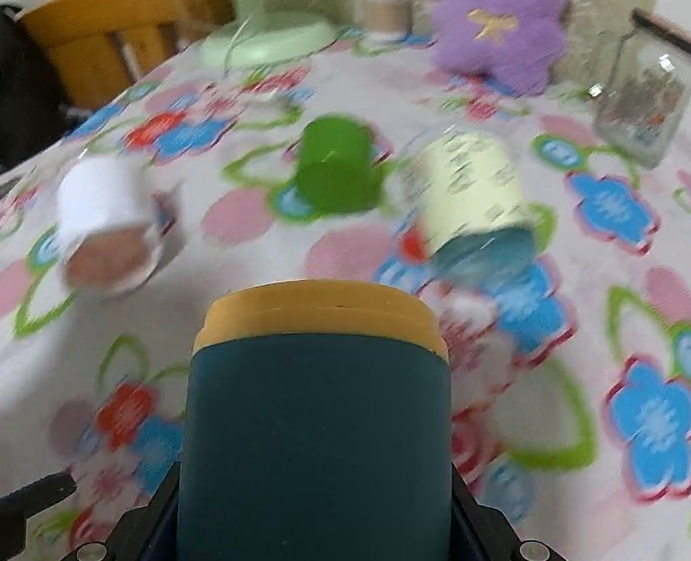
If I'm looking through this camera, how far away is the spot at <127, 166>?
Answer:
Approximately 232 millimeters.
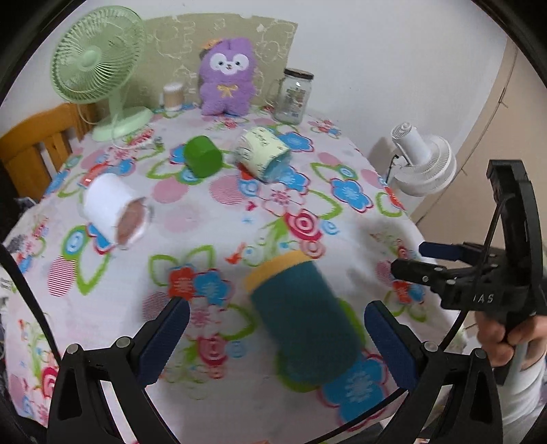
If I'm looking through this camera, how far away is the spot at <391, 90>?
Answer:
Approximately 533 millimeters.
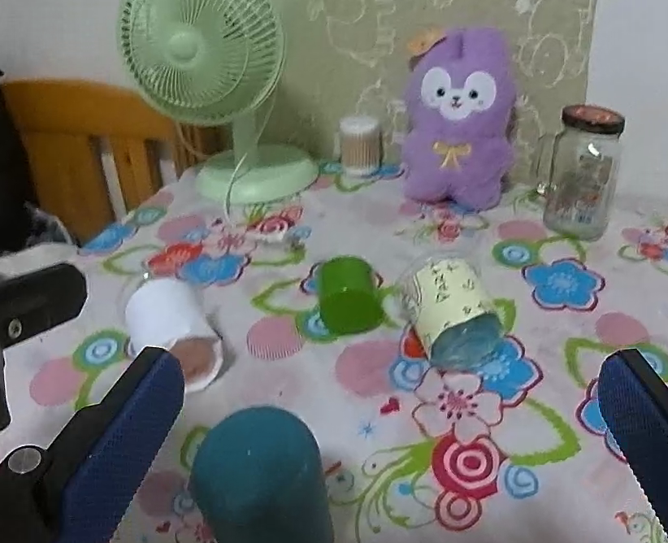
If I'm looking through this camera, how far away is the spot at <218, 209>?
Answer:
Approximately 618 millimeters.
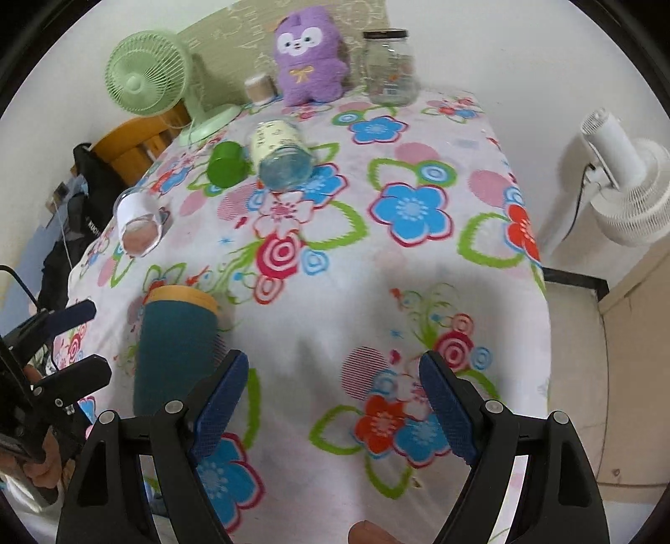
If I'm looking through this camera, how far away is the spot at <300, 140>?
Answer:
Approximately 237 millimeters.
